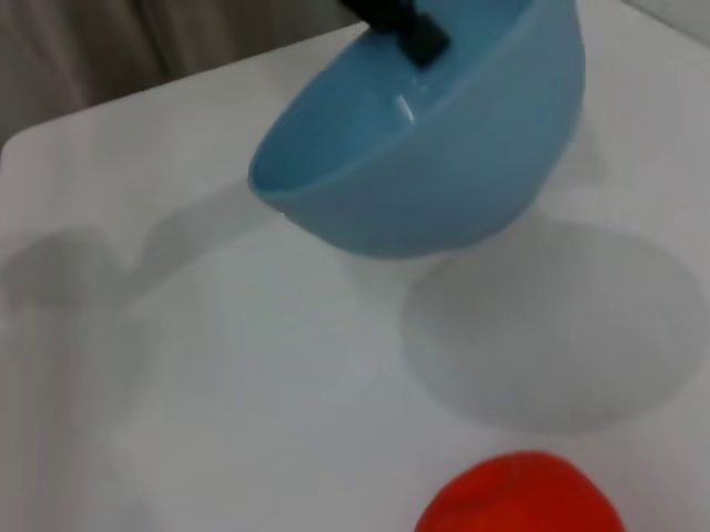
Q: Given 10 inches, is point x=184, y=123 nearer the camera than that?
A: No.
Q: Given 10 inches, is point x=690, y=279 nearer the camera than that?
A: No.
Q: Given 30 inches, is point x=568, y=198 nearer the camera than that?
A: Yes.
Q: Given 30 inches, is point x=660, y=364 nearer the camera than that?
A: Yes.
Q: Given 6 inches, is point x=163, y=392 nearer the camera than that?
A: No.
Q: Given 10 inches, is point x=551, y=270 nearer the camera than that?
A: No.
